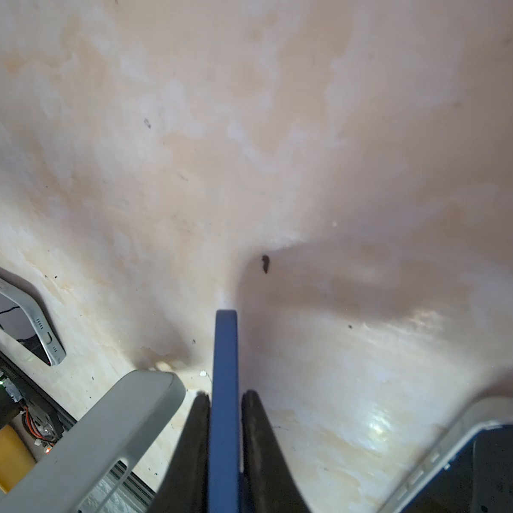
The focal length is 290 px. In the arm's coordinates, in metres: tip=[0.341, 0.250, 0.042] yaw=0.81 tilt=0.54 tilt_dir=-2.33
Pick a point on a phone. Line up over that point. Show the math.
Phone: at (8, 305)
Where the gripper would land: (270, 344)
Gap right in the image ~ -0.241 m
Gap up in the image ~ -0.070 m (measured parallel to the ground, though from here the point appears above the landing spot)
Image right, in the arm's axes = (cos(yaw), sin(yaw)) = (cos(0.81), sin(0.81)) = (0.689, 0.724)
Image up, in the arm's axes = (-sin(yaw), cos(yaw)) = (-0.724, 0.689)
Move = gap right * image right + gap up * image up = -0.241 * (0.689, 0.724) + (-0.070) * (-0.724, 0.689) = (-0.115, -0.223) m
Target = tip + move = (0.341, 0.250) + (-0.115, -0.223) = (0.226, 0.027) m
Distance to move = sqrt((-0.115)**2 + (-0.223)**2) = 0.251 m
Already lined up (within 0.02 m)? 0.251 >= 0.02, so no
